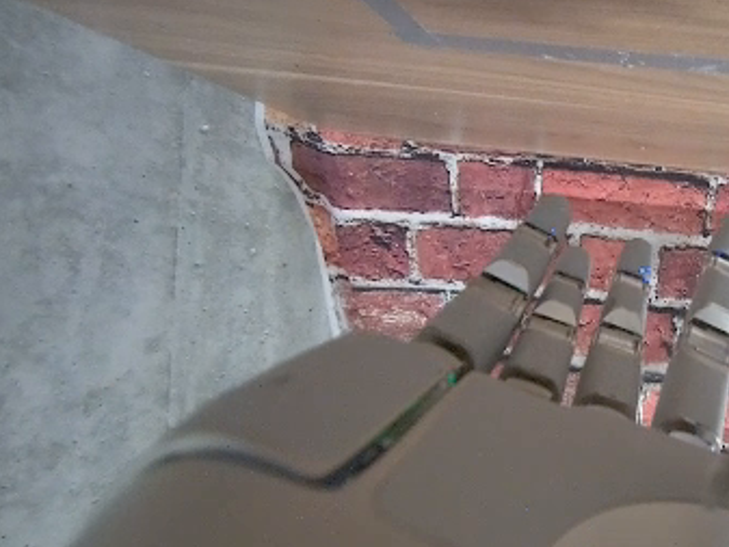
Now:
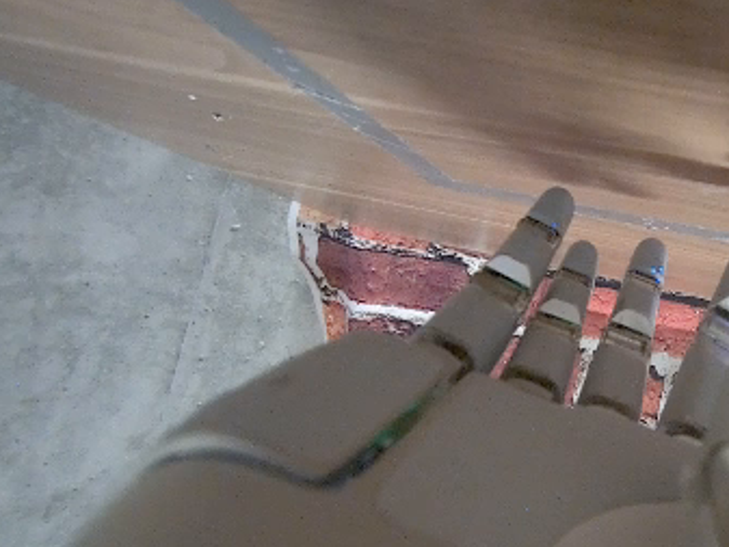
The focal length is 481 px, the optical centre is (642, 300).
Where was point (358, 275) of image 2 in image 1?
[336, 181]
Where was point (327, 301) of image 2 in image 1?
[311, 204]
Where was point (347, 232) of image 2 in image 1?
[317, 136]
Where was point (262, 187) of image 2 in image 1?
[223, 84]
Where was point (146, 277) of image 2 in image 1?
[126, 180]
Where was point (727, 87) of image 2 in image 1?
out of view
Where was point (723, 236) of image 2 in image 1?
[699, 64]
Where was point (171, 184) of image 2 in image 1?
[130, 81]
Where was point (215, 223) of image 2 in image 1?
[183, 124]
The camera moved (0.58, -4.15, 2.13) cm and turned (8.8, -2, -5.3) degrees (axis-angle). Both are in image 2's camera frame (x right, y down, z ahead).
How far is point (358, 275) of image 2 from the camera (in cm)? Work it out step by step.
In image 1: (336, 181)
Lens distortion: small, but non-square pixels can throw off triangulation
Depth ~ 53.1 cm
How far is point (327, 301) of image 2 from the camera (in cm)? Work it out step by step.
In image 1: (311, 204)
Lens distortion: small, but non-square pixels can throw off triangulation
Depth ~ 45.6 cm
